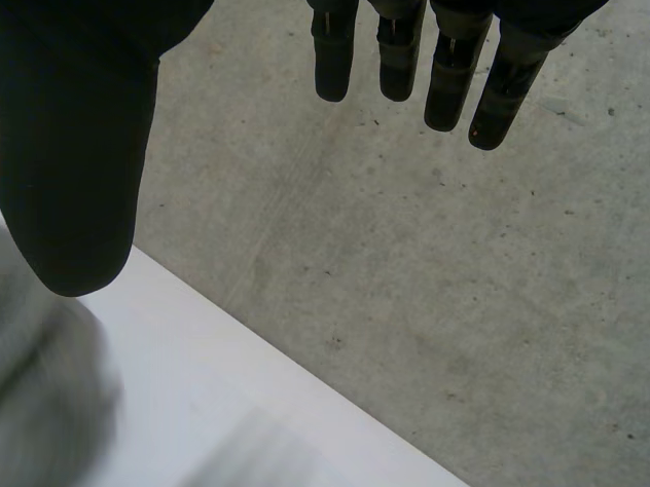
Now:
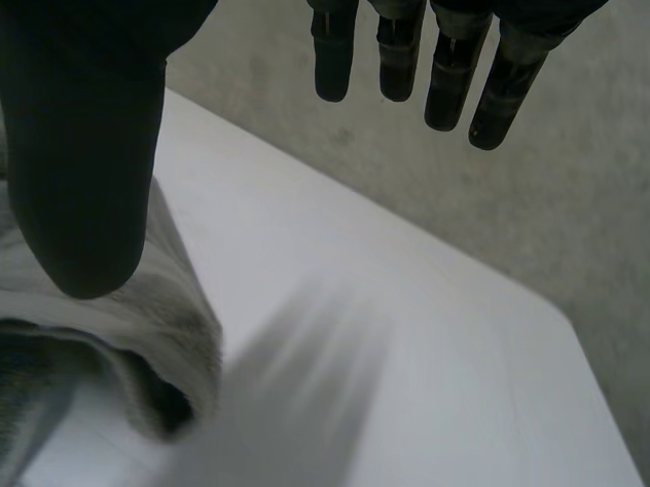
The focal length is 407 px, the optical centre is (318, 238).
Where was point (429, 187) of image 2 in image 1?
[415, 400]
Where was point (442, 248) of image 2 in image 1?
[427, 466]
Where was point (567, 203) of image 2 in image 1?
[545, 433]
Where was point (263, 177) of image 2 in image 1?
[259, 391]
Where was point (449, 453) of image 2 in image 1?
out of view
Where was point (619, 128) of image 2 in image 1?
[586, 371]
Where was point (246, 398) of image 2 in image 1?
out of view
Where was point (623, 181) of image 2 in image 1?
[595, 419]
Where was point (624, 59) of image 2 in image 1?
[584, 313]
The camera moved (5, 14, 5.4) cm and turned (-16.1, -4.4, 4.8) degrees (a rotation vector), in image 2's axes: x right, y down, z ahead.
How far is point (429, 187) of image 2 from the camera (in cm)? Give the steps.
In image 1: (415, 400)
Lens distortion: small
Without the rotation = (415, 400) rotated by (16.1, 4.4, -4.8) degrees = (449, 271)
Disparity in y = 271 - 187 = 84 px
Pixels from centre = 271 - 238 = 33 px
Depth = (focal length · move down - pixels from centre · move ahead) / disparity = (407 · 14 - 33 · 5.4) / 84 = (5698 - 178.2) / 84 = 5519.8 / 84 = 65.7 cm
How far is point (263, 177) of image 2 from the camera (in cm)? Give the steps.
In image 1: (259, 391)
Lens distortion: small
Without the rotation = (259, 391) rotated by (16.1, 4.4, -4.8) degrees = (301, 272)
Disparity in y = 272 - 177 = 95 px
Pixels from centre = 272 - 238 = 34 px
Depth = (focal length · move down - pixels from centre · move ahead) / disparity = (407 · 14 - 34 · 5.4) / 95 = (5698 - 183.6) / 95 = 5514.4 / 95 = 58.0 cm
